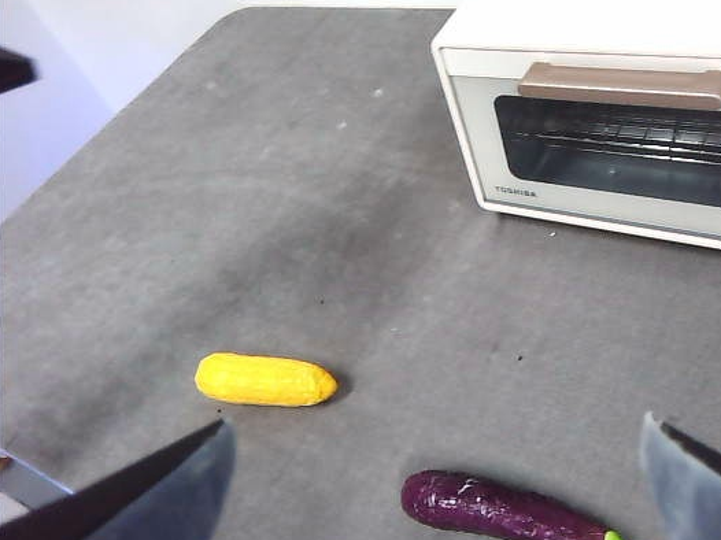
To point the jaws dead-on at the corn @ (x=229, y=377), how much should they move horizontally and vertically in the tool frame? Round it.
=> 0.18 m left, 0.17 m down.
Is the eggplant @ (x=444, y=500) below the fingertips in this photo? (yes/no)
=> Yes.
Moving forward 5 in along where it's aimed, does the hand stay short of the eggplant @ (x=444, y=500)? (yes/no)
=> Yes.
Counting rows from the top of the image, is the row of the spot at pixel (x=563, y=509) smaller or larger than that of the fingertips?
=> Larger.
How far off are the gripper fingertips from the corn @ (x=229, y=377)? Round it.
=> Approx. 0.44 m.
